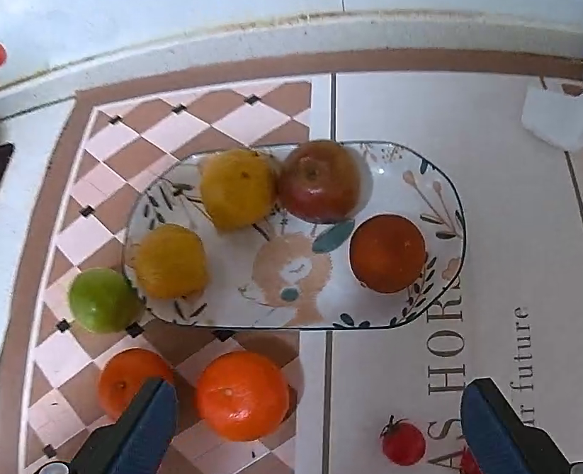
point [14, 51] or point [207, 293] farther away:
point [14, 51]
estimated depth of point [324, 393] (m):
0.306
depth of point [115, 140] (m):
0.455
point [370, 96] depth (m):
0.415
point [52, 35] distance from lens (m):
0.428
